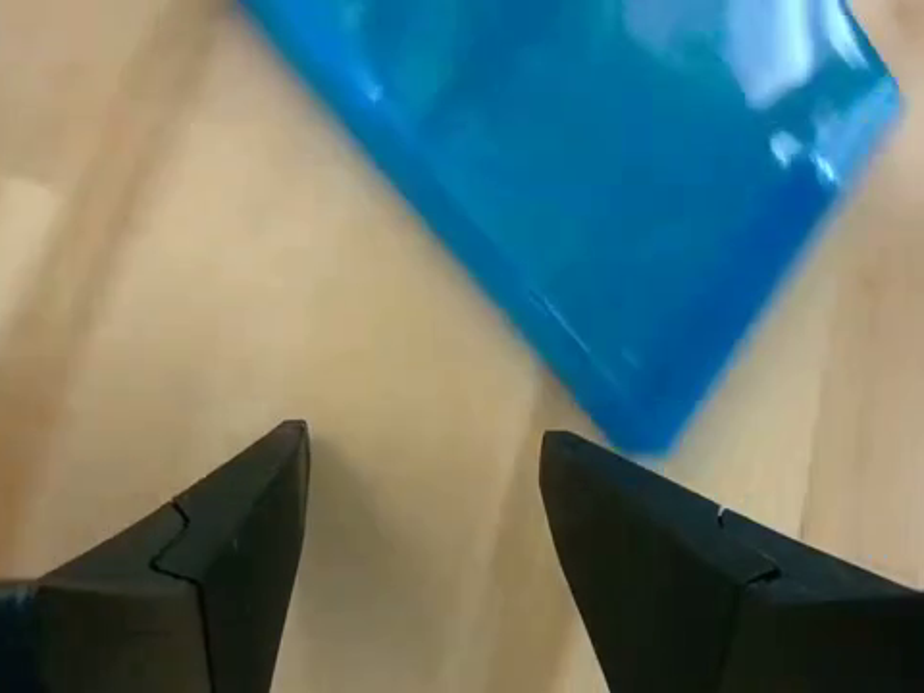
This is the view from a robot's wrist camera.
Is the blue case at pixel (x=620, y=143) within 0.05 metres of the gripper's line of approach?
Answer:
No
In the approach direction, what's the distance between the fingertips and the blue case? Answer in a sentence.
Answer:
The forward distance from the fingertips along the tool axis to the blue case is 0.039 metres.
